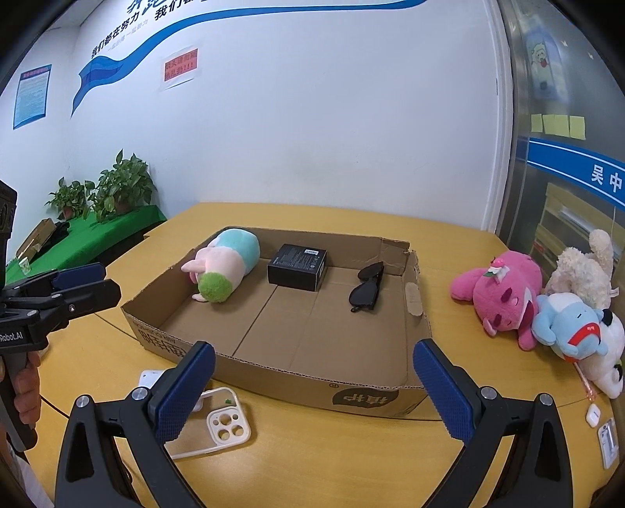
<question>distance from camera to the black box at <297, 267>? Round it. Reply in plain English.</question>
<answer>From the lens, the black box at <297, 267> is about 0.46 m away.</answer>
<question>distance from camera to the point at <290, 141>? Round it. Reply in plain English.</question>
<answer>From the lens, the point at <290, 141> is about 0.83 m away.</answer>
<question>distance from camera to the shallow cardboard box at <363, 395>? Round it. Reply in plain English.</question>
<answer>From the lens, the shallow cardboard box at <363, 395> is about 0.22 m away.</answer>
